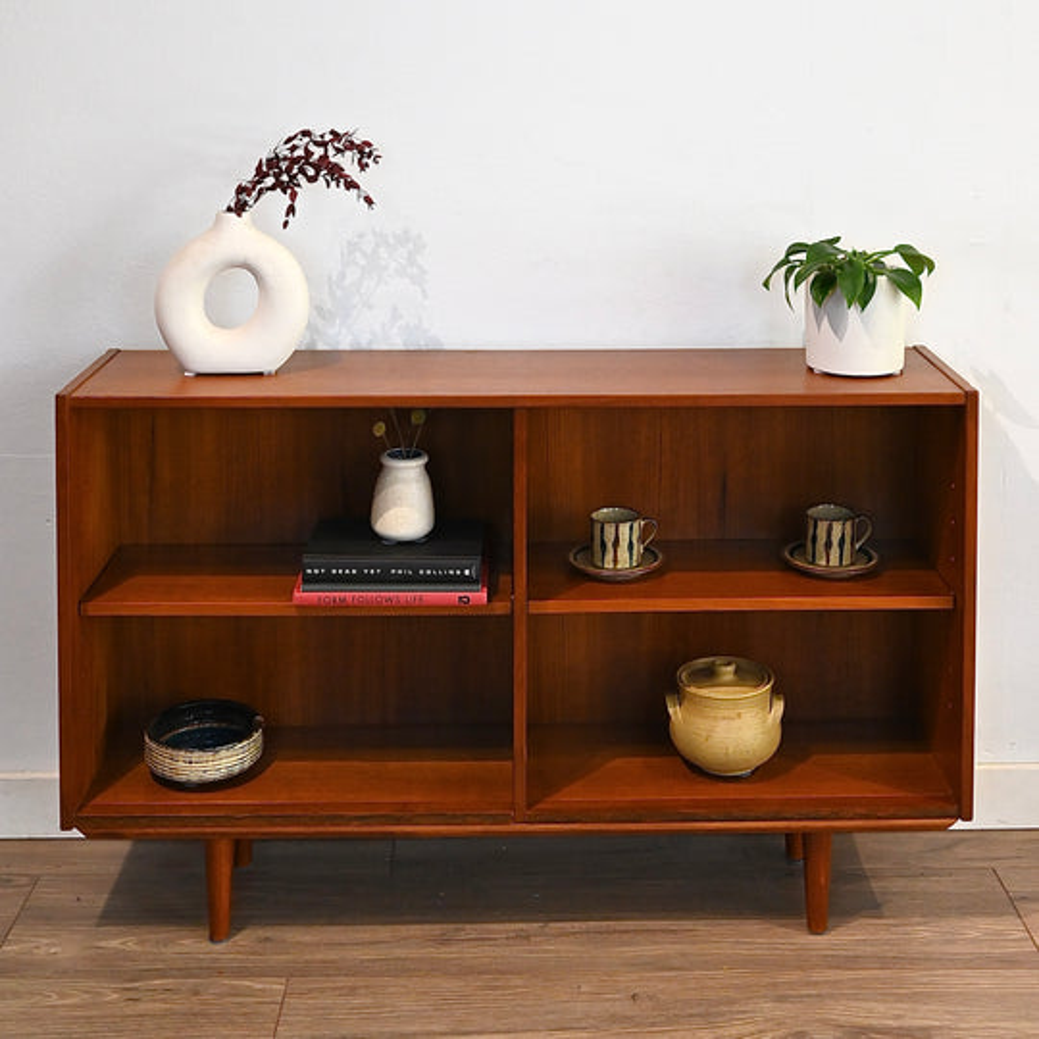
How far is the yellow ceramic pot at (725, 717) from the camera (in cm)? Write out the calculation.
Edges: (725, 655), (725, 778)
Physical size: about 15.6 cm
Size in pixels = 778 - 655 = 123 px
Focal length: about 1660 px
Depth = focal length * physical size / size in pixels = 1660 * 15.6 / 123 = 210.5 cm
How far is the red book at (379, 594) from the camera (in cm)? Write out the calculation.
Edges: (293, 591), (487, 598)
Physical size: about 23.6 cm
Size in pixels = sqrt((487 - 293)^2 + (598 - 591)^2) = 194 px
Depth = focal length * physical size / size in pixels = 1660 * 23.6 / 194 = 201.9 cm
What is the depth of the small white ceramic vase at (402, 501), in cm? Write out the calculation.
Edges: (402, 448), (402, 542)
Physical size: about 11.8 cm
Size in pixels = 542 - 448 = 94 px
Depth = focal length * physical size / size in pixels = 1660 * 11.8 / 94 = 208.4 cm
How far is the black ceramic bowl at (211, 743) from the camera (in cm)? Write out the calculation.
Edges: (143, 743), (264, 743)
Physical size: about 15.9 cm
Size in pixels = 264 - 143 = 121 px
Depth = focal length * physical size / size in pixels = 1660 * 15.9 / 121 = 218.1 cm
